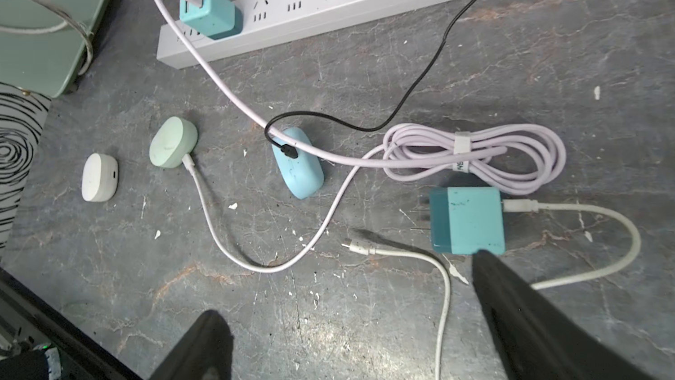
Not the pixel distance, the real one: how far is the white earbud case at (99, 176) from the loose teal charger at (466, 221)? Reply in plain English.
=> A string stretched from the white earbud case to the loose teal charger would measure 444 millimetres.
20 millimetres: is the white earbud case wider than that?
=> yes
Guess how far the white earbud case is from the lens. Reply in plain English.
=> In camera coordinates, the white earbud case has a depth of 393 millimetres.
